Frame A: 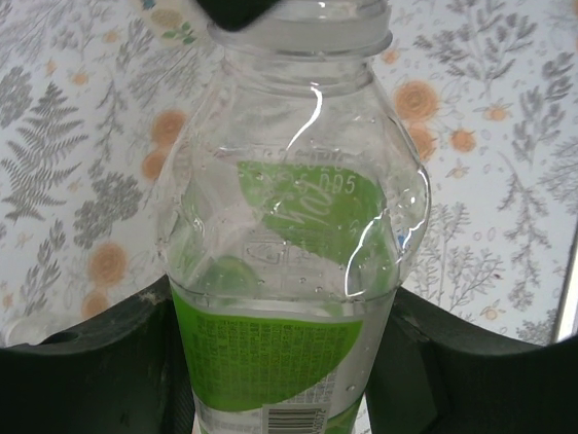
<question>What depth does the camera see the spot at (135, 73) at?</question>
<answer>Close to 42.2cm.</answer>
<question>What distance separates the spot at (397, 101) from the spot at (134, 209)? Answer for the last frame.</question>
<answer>Estimated: 27.0cm.</answer>
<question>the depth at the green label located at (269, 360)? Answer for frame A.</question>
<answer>8.7cm or so.</answer>
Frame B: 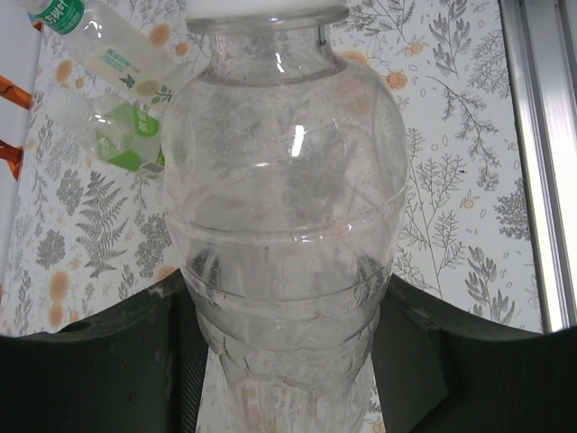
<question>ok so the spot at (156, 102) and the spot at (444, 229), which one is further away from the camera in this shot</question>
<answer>The spot at (156, 102) is the farther one.</answer>
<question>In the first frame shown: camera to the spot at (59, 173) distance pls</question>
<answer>I'd estimate 41.1cm.</answer>
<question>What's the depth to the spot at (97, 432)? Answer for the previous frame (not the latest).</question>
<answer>It's about 6.2cm away.</answer>
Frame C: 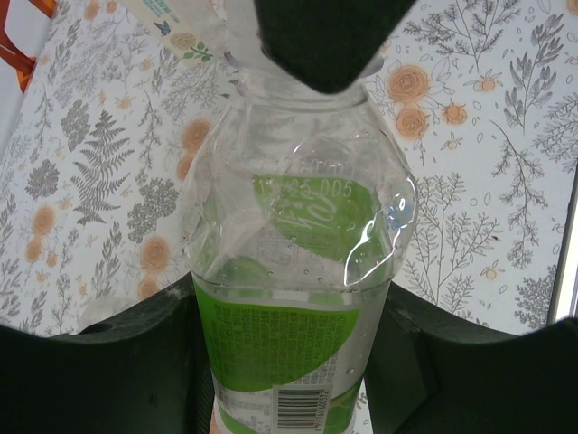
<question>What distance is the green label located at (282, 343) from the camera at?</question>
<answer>I'd estimate 8.6cm.</answer>
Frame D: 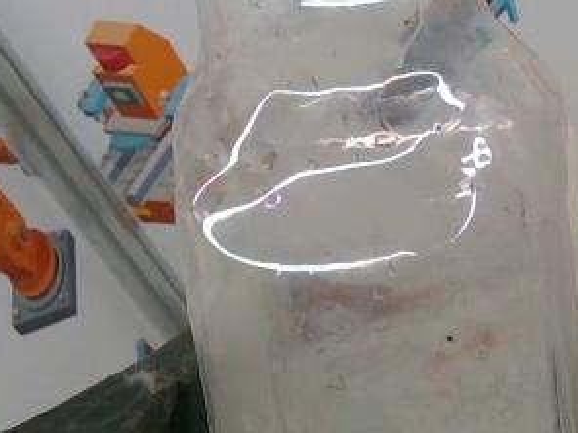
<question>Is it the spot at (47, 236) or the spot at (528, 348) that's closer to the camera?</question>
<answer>Going with the spot at (528, 348).</answer>
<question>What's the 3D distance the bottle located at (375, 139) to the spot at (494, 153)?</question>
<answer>Estimated: 1.5cm.</answer>
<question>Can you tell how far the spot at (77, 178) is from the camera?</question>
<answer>70.2cm, roughly.</answer>
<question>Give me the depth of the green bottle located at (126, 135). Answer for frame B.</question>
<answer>The green bottle located at (126, 135) sits about 36.0cm away.</answer>
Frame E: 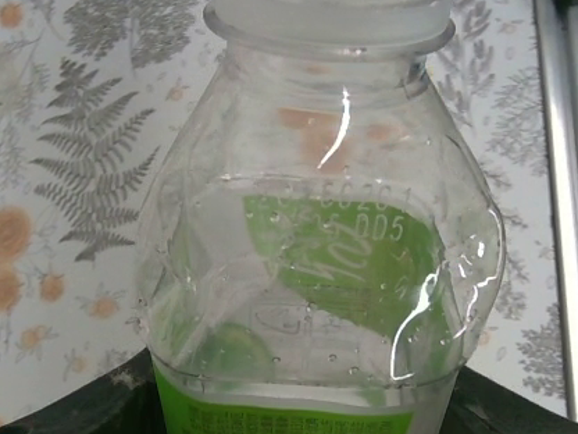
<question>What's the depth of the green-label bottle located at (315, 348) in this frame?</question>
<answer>About 7.5cm.</answer>
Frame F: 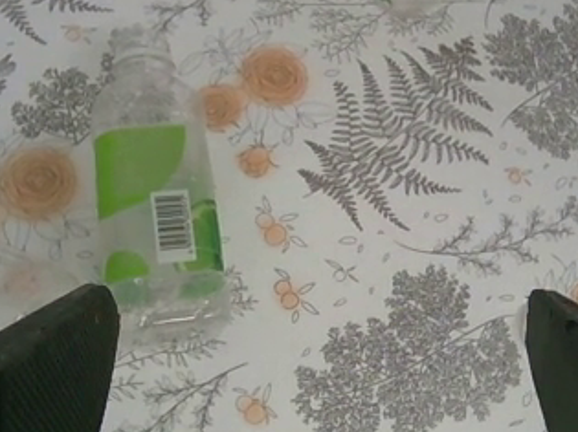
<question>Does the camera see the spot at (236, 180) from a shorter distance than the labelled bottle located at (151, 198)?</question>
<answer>No.</answer>
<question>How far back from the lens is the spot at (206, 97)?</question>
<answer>41.5cm.</answer>
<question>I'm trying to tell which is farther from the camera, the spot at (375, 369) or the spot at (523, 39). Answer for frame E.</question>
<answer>The spot at (523, 39) is the more distant one.</answer>
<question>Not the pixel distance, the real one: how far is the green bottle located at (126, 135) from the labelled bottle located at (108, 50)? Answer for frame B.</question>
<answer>Around 9.6cm.</answer>
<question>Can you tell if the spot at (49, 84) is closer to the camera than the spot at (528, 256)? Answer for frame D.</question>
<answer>No.</answer>
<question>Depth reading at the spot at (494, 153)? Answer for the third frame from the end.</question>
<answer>About 9.2cm.</answer>
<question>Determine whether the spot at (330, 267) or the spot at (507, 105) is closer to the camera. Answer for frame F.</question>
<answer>That would be the spot at (330, 267).</answer>
